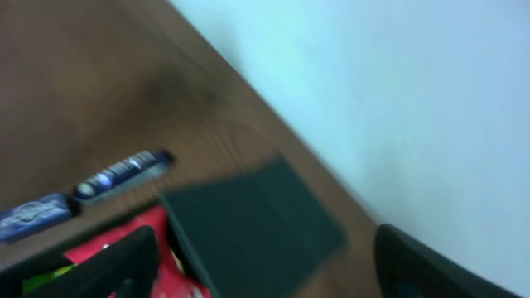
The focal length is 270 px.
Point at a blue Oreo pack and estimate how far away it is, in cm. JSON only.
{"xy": [41, 213], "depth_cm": 36.1}
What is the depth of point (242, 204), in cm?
41.9
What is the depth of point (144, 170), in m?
0.436
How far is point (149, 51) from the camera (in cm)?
61.5
